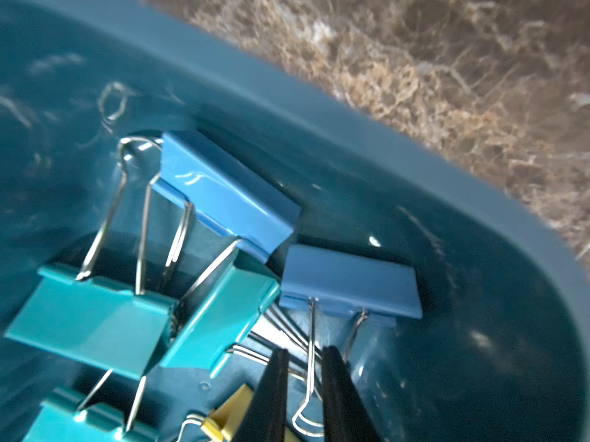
<question>Measuring each object's horizontal distance from the right edge of the image, which is closer, the yellow clip seen at 214,425 or the teal binder clip seen at 84,318?</question>
<answer>the yellow clip</answer>
<question>With y measured downward from the top of the image, whose center has the higher y number, the teal binder clip seen at 84,318 or the yellow clip seen at 214,425?</question>
<answer>the yellow clip</answer>
<question>If x-coordinates increased from the right edge toward the left edge, would the teal binder clip seen at 84,318 have a higher x-coordinate than the yellow clip seen at 214,425?</question>
<answer>yes</answer>
